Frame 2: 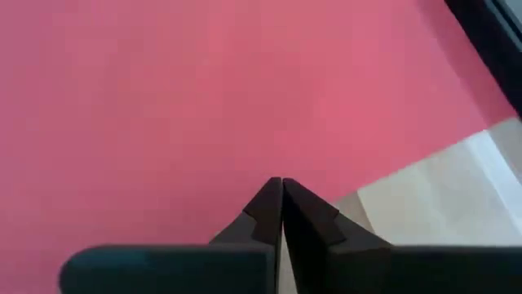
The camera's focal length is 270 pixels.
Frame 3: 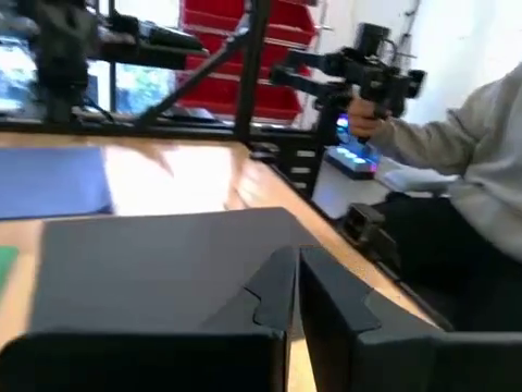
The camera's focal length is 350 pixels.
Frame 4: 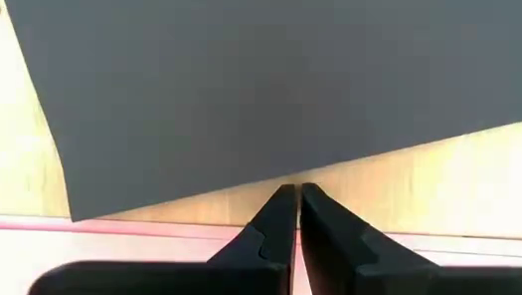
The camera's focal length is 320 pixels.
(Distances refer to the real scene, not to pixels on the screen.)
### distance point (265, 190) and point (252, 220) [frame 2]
22 millimetres.

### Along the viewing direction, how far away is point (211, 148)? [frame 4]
99 millimetres.

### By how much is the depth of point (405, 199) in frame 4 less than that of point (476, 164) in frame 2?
48 millimetres.

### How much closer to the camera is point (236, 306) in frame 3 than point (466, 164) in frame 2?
86 millimetres.

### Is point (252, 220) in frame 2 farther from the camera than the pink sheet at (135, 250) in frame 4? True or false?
False.

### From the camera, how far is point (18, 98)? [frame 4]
96 millimetres.

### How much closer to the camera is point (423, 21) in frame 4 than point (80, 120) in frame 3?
583 millimetres.

